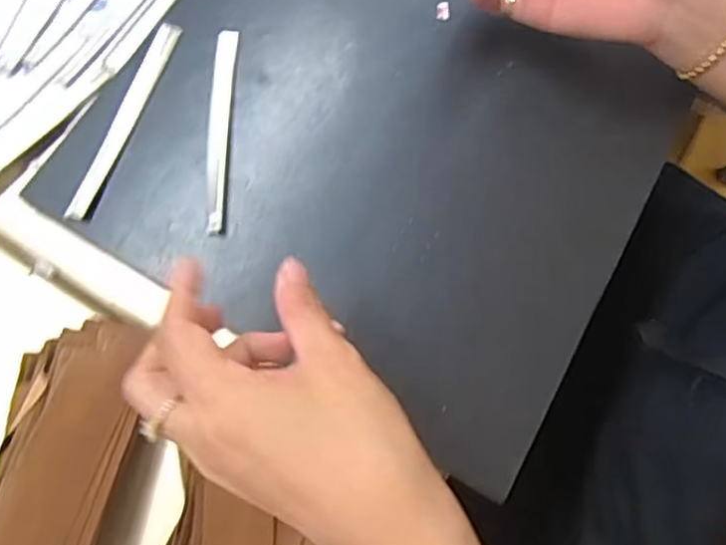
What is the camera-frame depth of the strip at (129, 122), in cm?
37.3
